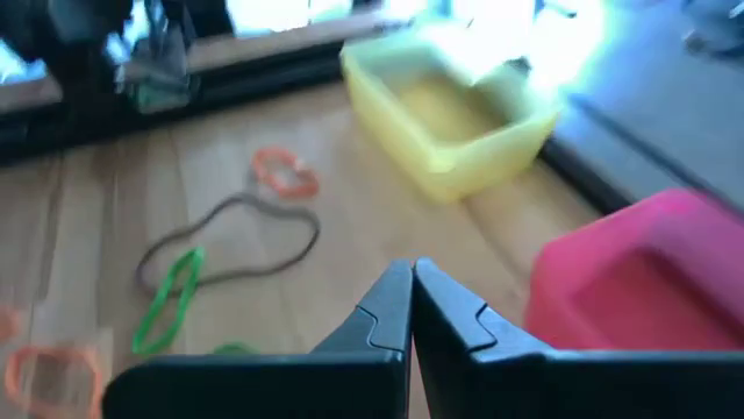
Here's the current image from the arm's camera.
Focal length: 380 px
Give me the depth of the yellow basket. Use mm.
389
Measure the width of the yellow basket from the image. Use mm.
204
